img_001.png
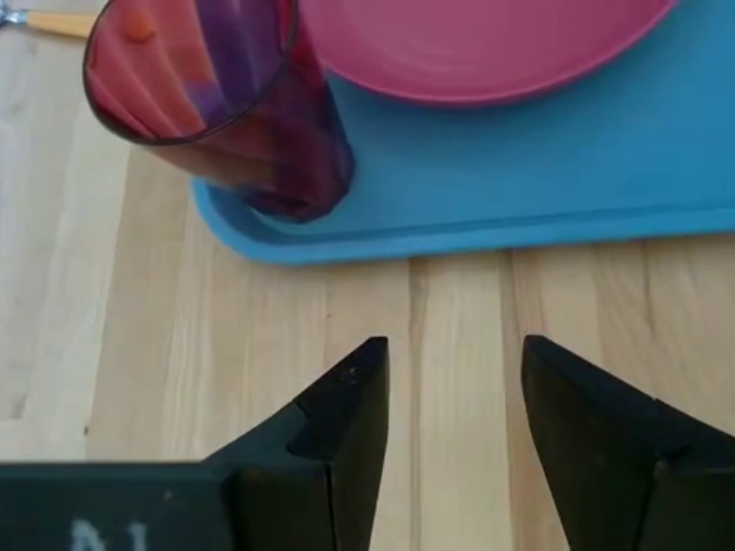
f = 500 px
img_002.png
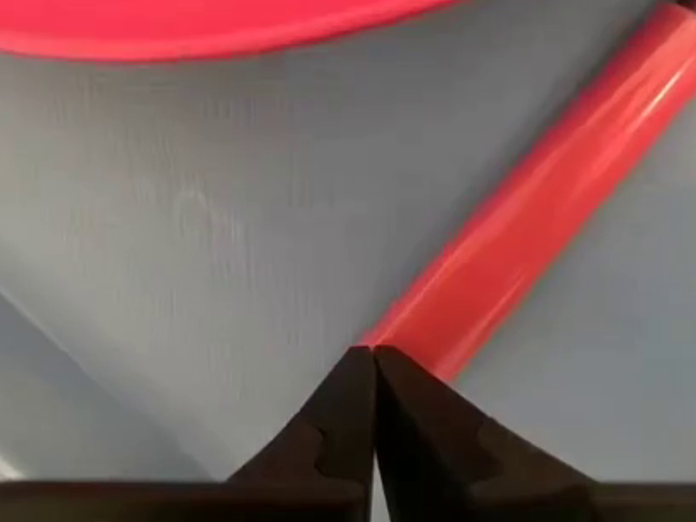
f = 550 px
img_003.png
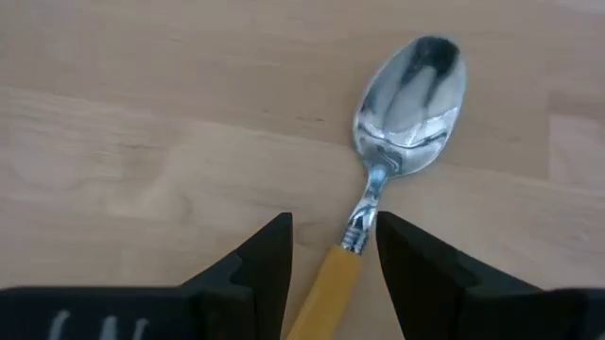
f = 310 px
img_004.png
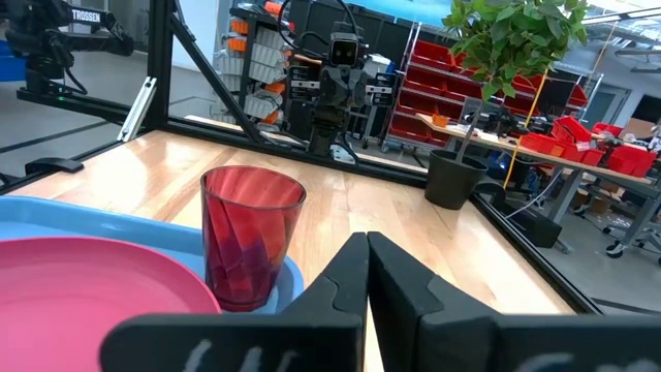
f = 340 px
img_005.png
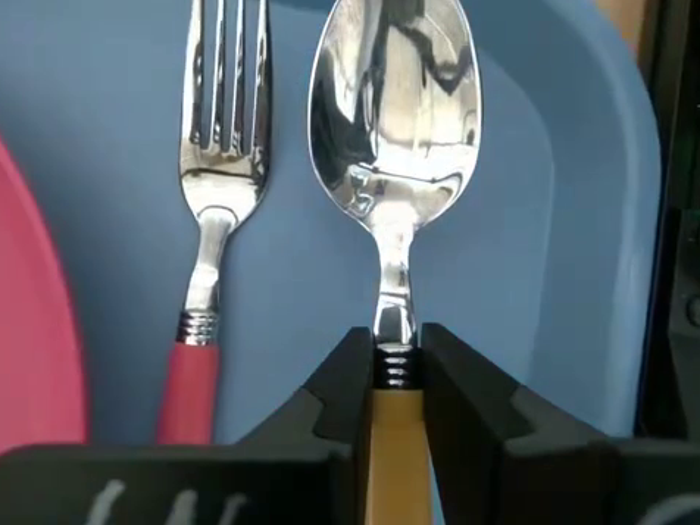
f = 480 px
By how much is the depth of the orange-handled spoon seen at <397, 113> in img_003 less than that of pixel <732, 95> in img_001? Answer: 128 millimetres
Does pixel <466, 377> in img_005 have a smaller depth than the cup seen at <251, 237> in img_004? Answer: Yes
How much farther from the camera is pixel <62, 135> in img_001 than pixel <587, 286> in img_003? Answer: 238 millimetres
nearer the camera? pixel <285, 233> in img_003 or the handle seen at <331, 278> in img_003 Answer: Pixel <285, 233> in img_003
